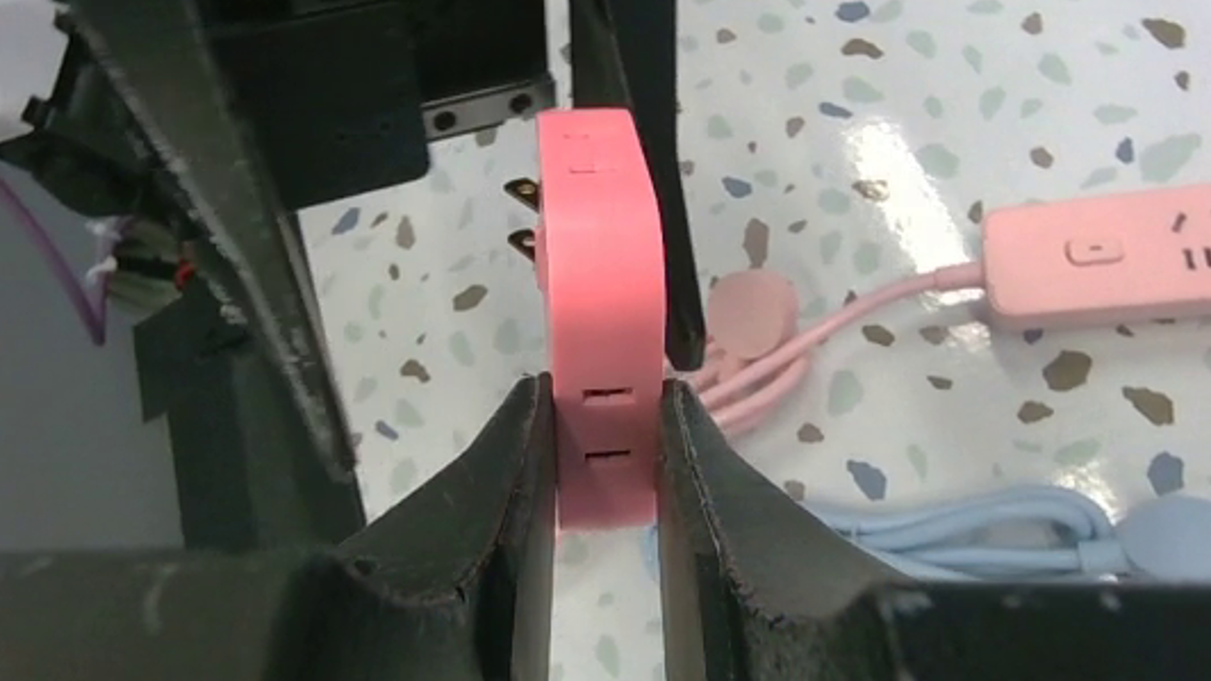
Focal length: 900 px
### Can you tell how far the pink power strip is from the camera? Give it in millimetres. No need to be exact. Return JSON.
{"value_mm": 318}

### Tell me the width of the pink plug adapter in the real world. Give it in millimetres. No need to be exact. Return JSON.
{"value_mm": 16}

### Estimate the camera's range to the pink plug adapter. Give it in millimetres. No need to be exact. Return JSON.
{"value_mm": 124}

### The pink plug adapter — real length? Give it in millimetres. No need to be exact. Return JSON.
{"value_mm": 68}

